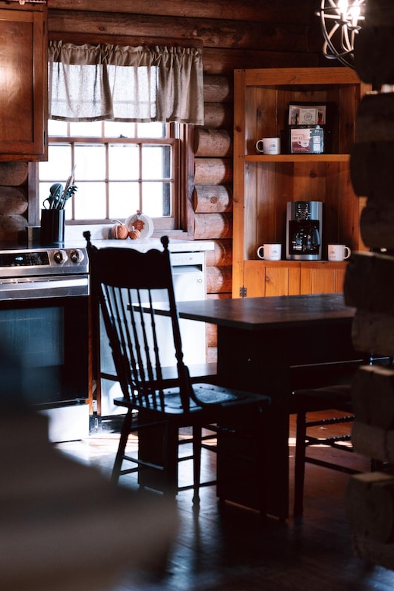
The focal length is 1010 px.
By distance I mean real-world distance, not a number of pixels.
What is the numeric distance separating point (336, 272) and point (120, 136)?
1.63 m

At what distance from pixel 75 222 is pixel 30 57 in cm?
112

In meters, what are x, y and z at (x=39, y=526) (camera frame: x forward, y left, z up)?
(4.23, 0.66, -0.96)

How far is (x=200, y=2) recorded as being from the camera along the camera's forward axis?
649 centimetres

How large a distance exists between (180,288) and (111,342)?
1935 millimetres

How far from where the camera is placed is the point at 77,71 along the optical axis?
597 centimetres

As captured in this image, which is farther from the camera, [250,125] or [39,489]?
[250,125]

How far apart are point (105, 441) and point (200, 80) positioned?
2.38 metres

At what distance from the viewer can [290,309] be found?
14.2ft

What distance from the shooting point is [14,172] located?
231 inches

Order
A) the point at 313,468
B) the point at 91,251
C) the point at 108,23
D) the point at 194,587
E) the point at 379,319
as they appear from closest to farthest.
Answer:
1. the point at 379,319
2. the point at 194,587
3. the point at 91,251
4. the point at 313,468
5. the point at 108,23

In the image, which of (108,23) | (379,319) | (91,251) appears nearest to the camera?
(379,319)

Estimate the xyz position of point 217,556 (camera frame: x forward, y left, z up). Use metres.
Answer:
(3.83, -0.08, -0.98)

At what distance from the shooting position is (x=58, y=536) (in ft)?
13.4

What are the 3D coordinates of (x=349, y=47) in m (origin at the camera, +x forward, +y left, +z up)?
(4.37, -0.66, 1.07)

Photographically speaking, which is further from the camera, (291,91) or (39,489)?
(291,91)

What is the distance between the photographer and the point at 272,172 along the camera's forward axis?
270 inches

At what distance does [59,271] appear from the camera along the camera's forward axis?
5.52 metres

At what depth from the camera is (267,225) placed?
689cm

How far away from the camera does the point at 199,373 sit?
180 inches

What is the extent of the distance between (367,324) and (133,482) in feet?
7.74

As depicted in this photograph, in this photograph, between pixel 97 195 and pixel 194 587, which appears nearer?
pixel 194 587

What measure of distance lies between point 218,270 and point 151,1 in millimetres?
1783
